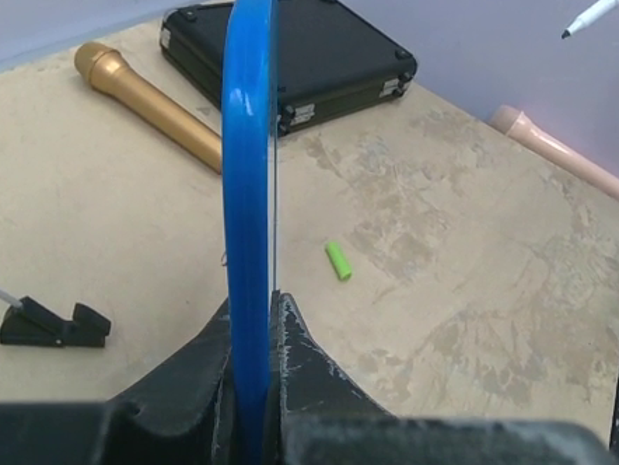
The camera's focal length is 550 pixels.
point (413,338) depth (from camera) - 50 cm
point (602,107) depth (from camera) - 78 cm
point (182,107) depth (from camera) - 63 cm
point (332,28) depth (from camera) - 74 cm
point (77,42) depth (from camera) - 65 cm
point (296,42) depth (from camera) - 68 cm
